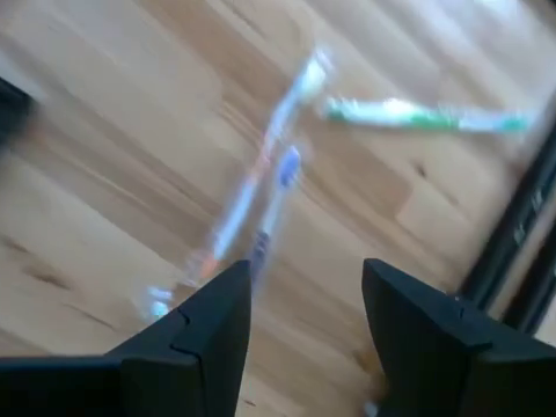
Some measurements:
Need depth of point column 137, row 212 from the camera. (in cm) 25.6 cm
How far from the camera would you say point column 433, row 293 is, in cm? 8.1 cm
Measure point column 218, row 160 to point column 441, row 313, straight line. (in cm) 22.2 cm
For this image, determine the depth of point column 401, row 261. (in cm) 32.0 cm
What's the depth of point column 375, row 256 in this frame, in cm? 31.2 cm
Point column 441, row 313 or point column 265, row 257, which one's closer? point column 441, row 313
